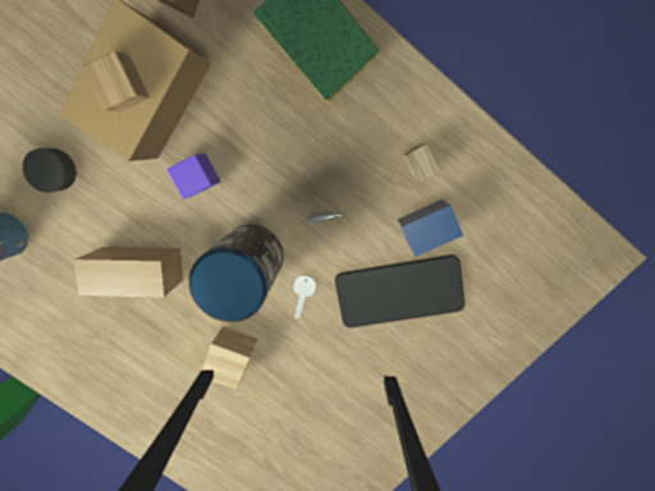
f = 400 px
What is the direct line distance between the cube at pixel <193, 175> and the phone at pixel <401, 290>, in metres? 0.264 meters
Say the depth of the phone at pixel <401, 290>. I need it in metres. 0.468 meters
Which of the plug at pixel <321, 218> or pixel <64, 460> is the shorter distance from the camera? The plug at pixel <321, 218>
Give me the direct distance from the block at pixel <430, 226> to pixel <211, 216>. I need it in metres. 0.247 meters
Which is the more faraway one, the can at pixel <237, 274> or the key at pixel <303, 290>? The key
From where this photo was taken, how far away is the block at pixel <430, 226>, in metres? 0.413 meters
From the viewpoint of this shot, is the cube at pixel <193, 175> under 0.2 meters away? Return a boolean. False
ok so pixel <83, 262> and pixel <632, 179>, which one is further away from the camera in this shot Pixel <632, 179>
